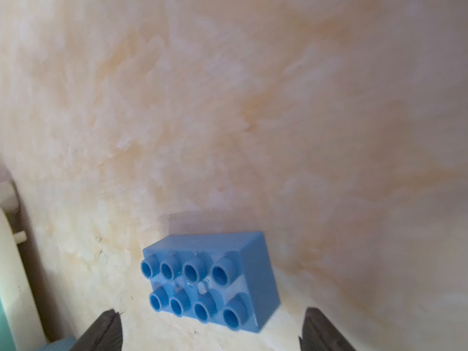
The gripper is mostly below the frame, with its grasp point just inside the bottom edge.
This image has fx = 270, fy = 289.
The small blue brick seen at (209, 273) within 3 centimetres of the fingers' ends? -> yes
